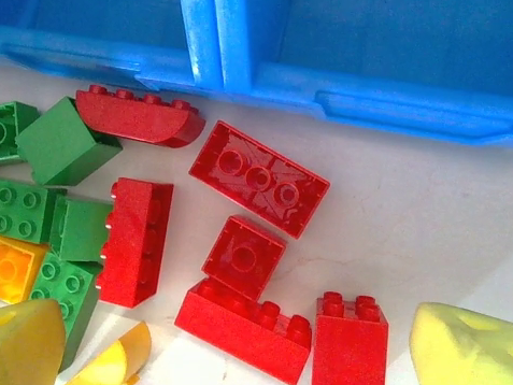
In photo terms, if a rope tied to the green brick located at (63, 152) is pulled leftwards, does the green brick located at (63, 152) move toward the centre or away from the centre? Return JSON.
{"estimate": "away from the centre"}

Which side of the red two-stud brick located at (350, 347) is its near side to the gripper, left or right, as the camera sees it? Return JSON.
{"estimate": "left"}

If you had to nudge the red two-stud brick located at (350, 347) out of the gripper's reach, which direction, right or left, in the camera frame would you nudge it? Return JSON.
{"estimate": "right"}

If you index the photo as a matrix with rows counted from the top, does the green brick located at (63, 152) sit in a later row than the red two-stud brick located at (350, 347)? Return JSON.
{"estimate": "no"}

